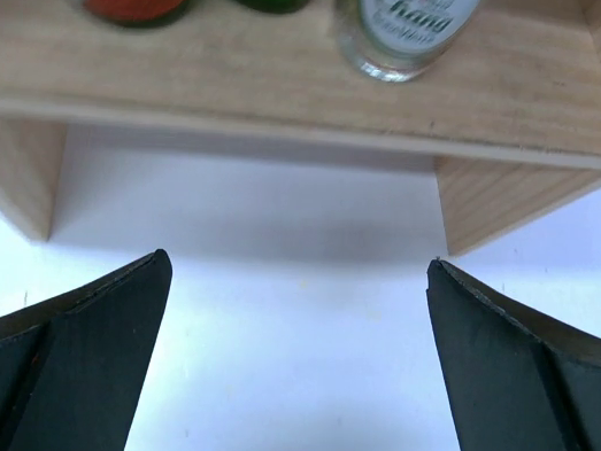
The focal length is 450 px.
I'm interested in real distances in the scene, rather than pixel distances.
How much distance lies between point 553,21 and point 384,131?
0.17 metres

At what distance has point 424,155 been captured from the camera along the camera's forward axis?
1.637 ft

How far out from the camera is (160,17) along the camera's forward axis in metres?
0.21

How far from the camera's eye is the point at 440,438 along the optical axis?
398 mm

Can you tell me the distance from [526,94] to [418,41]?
0.10 m

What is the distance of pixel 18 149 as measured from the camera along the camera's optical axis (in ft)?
0.96

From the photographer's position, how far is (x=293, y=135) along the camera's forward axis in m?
0.22

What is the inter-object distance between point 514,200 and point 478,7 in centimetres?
22.0

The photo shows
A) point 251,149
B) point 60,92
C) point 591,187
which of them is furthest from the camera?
point 251,149

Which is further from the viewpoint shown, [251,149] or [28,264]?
[251,149]

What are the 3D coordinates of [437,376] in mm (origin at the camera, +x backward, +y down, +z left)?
(-417, 141, -127)

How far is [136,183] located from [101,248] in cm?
6.6

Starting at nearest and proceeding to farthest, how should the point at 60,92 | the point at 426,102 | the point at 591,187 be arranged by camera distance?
1. the point at 60,92
2. the point at 426,102
3. the point at 591,187

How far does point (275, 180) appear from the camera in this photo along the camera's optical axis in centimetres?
44.1

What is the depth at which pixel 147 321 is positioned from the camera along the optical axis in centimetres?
13.3

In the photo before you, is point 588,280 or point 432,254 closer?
point 432,254

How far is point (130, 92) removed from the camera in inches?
7.87

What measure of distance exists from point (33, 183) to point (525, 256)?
47.3 centimetres

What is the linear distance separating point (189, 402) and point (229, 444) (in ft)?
0.15

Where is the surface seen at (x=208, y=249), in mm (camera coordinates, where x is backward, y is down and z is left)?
(-403, 21, 81)

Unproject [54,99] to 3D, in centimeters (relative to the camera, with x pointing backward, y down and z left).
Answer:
(-19.2, -5.4, 10.5)

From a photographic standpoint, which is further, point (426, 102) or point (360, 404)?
point (360, 404)

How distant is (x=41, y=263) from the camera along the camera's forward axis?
0.37 meters
